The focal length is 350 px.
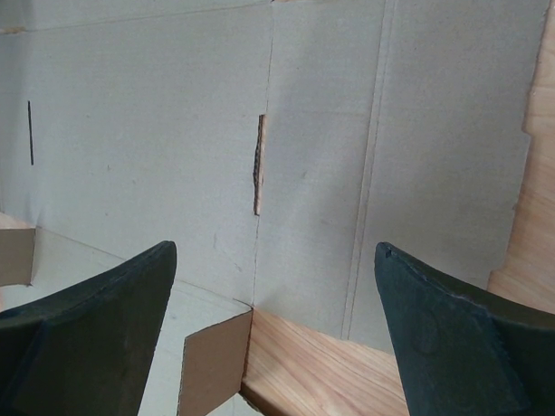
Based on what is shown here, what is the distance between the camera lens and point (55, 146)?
312 millimetres

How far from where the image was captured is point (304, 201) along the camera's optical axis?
19.9 centimetres

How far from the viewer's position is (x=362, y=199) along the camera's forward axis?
0.598 ft

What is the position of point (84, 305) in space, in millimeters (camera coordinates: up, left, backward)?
(-23, 46, -84)

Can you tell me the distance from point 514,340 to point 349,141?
0.132 metres

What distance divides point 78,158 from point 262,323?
21.0 cm

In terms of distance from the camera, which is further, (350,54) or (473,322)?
(350,54)

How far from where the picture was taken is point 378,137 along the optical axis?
0.569 ft

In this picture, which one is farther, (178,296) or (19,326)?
(178,296)

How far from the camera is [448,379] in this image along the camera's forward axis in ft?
0.287

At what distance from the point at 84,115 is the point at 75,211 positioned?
0.280ft

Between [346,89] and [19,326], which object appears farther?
[346,89]

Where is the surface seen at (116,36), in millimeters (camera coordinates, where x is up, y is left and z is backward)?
(126, 118, -254)

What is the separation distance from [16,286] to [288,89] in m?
0.382

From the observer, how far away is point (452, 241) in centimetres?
16.4

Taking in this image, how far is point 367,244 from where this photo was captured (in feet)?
0.606

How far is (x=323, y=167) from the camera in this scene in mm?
190

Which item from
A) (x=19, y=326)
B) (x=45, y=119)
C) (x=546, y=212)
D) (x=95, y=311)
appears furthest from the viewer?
(x=45, y=119)

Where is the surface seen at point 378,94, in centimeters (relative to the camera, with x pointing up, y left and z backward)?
(5.5, -5.0, -17.1)

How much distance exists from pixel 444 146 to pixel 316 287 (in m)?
0.101

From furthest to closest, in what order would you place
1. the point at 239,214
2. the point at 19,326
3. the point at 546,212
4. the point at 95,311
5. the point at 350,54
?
the point at 239,214 > the point at 350,54 > the point at 546,212 > the point at 95,311 > the point at 19,326

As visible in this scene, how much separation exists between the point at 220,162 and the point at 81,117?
5.86 inches

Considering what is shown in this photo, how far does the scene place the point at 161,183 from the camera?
252 millimetres
